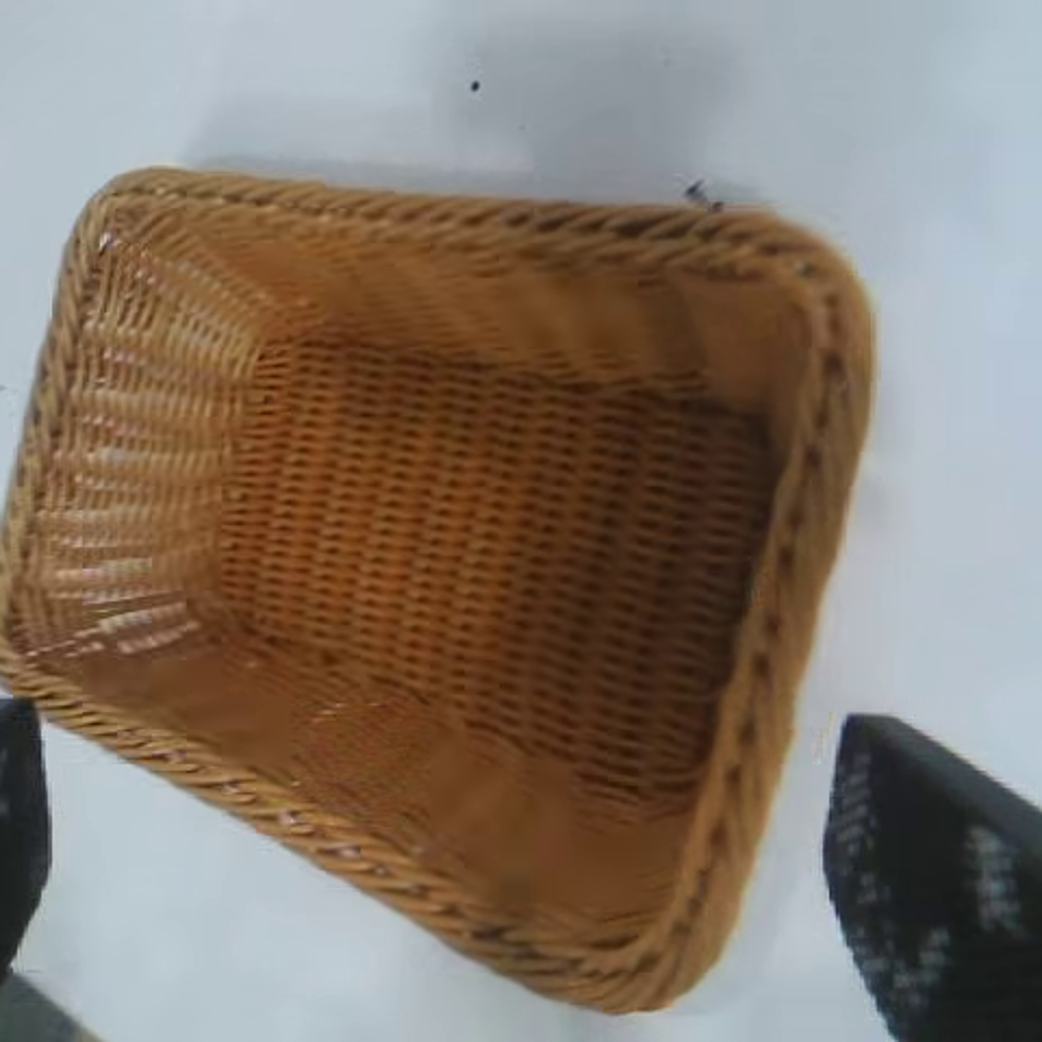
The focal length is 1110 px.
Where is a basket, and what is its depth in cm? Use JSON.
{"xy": [422, 526], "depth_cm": 39.1}
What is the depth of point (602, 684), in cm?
34.9
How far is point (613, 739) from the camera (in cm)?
34.6
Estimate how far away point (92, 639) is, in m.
0.406
